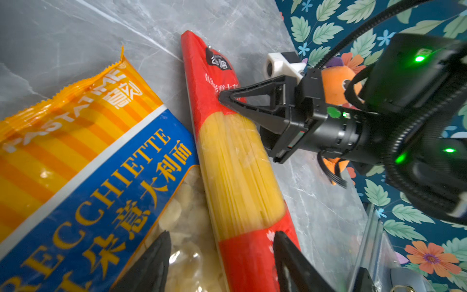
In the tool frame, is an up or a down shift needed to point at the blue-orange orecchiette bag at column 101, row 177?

up

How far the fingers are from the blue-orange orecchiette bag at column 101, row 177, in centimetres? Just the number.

7.8

